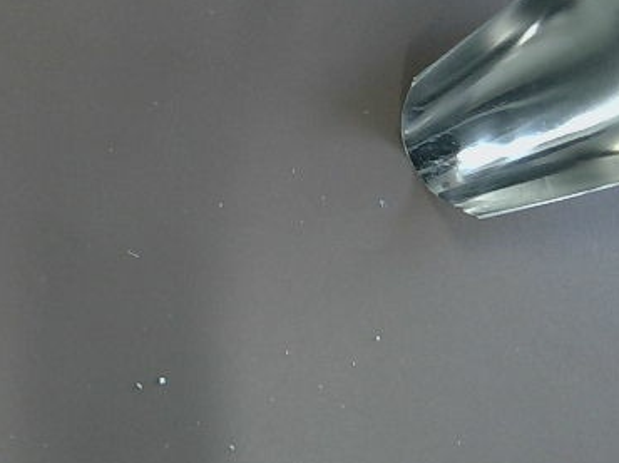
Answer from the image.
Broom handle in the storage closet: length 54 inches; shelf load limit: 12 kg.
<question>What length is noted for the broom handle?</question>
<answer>The broom handle is noted as 54 inches long.</answer>
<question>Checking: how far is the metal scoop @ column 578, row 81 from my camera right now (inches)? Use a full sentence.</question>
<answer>The metal scoop @ column 578, row 81 has a depth from the camera of 13.1 inches.</answer>
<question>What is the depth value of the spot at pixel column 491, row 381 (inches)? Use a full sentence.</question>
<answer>The z-distance from the camera to the spot at pixel column 491, row 381 is 14.6 inches.</answer>
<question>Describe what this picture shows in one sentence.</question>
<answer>A shiny, curved metal piece with an open end reaches in from the upper right over a plain dark grey surface scattered with tiny pale specks.</answer>
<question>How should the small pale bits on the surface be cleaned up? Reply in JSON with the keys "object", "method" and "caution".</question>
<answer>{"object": "small pale specks", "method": "sweep them together gently with a soft brush, then collect them", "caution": "they are too tiny to pinch one by one, so move slowly to avoid scattering them"}</answer>
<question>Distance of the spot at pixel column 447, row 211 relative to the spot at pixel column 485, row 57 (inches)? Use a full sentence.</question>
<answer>The direct distance between the spot at pixel column 485, row 57 and the spot at pixel column 447, row 211 works out to 2.9 inches.</answer>
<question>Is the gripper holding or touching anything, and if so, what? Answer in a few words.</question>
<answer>Nothing that can be seen.</answer>
